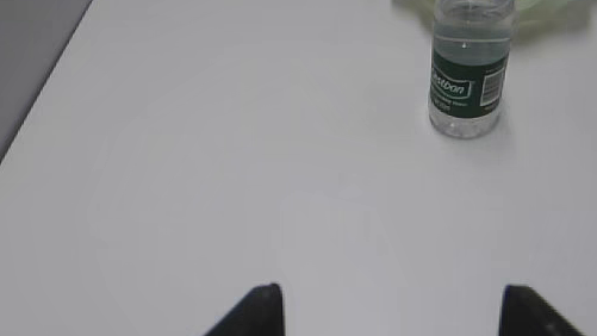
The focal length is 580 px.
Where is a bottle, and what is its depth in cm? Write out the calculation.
Location: (473, 24)
Edge pixels: (434, 18), (512, 27)
Size in the image = sqrt((512 - 434)^2 + (27 - 18)^2) = 79 px
Physical size ≈ 5.5 cm
Distance = focal length * physical size / size in the image = 580 * 5.5 / 79 = 40.4 cm
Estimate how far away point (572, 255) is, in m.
0.402
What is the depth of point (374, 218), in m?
0.425
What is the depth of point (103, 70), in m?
0.547
